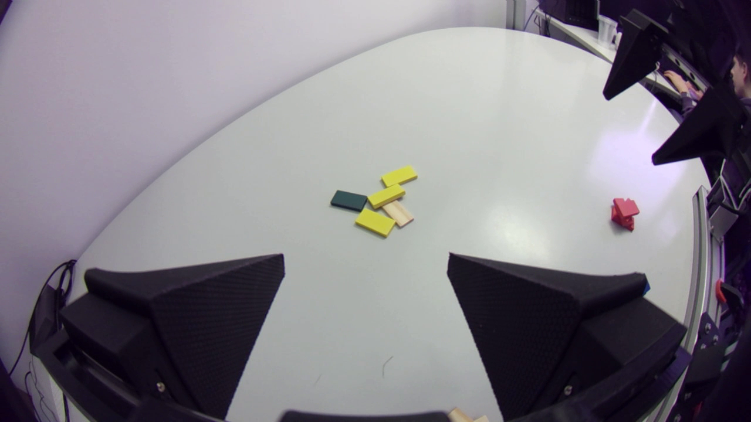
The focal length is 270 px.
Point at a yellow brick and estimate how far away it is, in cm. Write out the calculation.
Position in the image: (371, 220)
Opposite edges: (359, 214), (391, 229)
Size in the image = sqrt((391 - 359)^2 + (229 - 214)^2) = 35 px
Actual size ≈ 4.1 cm
Depth = focal length * actual size / size in the image = 270 * 4.1 / 35 = 31.6 cm
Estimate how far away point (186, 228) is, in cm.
34.9
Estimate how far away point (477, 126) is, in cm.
38.4
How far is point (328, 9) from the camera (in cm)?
54.6
